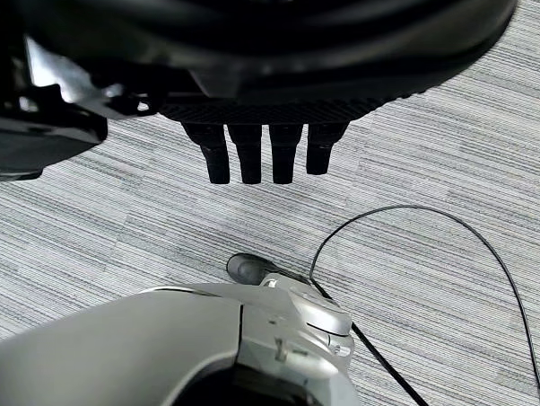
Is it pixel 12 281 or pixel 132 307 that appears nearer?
pixel 132 307

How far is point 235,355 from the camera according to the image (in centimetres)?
9.6

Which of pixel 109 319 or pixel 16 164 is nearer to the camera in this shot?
pixel 16 164

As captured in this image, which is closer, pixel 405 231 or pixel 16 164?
pixel 16 164

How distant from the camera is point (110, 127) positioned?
70.5 centimetres

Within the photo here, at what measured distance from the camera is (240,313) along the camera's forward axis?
4.98 inches

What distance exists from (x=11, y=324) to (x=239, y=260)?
570 millimetres

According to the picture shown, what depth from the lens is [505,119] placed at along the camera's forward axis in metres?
0.585

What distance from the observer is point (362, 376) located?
56.7cm

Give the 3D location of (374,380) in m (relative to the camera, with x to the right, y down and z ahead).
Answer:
(0.219, 0.371, 0.565)

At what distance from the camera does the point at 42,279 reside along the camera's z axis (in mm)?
636

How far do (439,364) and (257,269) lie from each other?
412 mm

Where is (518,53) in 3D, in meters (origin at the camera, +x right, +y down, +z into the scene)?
(0.543, -0.326, 0.596)

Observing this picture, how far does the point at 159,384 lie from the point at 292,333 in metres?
0.061

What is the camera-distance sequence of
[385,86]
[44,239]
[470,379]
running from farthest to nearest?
1. [44,239]
2. [470,379]
3. [385,86]

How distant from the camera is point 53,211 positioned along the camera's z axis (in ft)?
2.193

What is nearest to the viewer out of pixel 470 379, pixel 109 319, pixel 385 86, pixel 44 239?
pixel 385 86

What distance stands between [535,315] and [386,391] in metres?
0.335

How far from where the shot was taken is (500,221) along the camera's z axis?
0.566m

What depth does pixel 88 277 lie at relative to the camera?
24.78 inches

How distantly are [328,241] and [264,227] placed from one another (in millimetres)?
145

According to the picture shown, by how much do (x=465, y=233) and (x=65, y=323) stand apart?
675 mm

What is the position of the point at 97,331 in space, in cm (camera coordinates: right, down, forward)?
(-5.9, 4.4, 9.1)
